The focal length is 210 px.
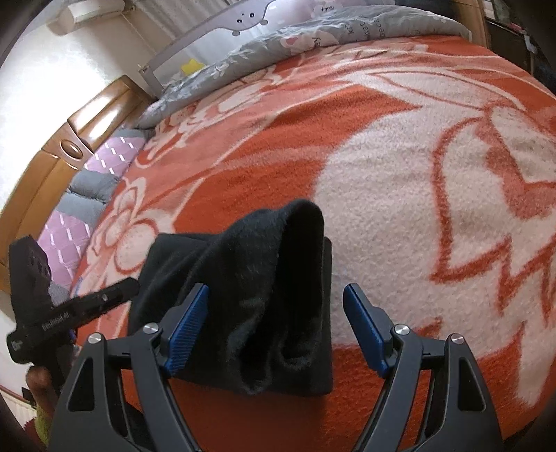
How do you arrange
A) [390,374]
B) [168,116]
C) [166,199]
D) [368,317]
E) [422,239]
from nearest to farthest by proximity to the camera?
[390,374] → [368,317] → [422,239] → [166,199] → [168,116]

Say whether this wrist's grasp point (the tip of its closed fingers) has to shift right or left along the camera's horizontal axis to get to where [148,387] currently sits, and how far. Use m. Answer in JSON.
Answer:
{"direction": "left", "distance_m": 0.039}

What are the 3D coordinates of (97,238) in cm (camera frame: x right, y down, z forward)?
(-72.5, 3.9, 64.9)

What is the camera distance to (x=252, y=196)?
1.008ft

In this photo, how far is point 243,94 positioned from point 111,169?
837 mm

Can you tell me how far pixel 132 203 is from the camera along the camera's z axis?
22.83 inches

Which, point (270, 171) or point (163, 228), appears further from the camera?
point (163, 228)

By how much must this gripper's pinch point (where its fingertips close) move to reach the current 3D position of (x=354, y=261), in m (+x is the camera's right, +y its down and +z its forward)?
(0.072, -0.007, 0.056)

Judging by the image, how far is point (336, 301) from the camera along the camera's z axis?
0.174 meters

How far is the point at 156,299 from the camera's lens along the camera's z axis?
16.4 centimetres

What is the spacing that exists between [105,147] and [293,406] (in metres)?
1.483

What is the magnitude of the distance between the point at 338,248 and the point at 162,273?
0.172 m

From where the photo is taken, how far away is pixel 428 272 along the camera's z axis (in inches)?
5.71

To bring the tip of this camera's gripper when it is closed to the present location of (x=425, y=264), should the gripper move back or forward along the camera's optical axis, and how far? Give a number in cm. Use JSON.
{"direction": "forward", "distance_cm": 2.1}

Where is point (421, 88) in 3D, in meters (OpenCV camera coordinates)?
(0.282, -0.271, 0.271)

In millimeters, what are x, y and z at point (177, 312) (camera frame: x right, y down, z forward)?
(-46, 39, 87)

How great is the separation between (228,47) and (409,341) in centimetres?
181.4

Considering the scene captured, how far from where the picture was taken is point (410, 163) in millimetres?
210

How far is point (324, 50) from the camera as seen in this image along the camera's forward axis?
606mm

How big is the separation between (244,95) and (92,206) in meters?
0.878

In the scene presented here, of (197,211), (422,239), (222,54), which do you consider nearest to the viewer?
(422,239)

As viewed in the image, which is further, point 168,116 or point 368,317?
point 168,116

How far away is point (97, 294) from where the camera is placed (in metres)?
0.131

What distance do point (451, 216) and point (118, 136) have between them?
5.188 ft

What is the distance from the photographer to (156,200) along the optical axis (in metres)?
0.483

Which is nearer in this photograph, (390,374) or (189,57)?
(390,374)

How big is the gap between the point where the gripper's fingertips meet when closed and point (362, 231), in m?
0.114
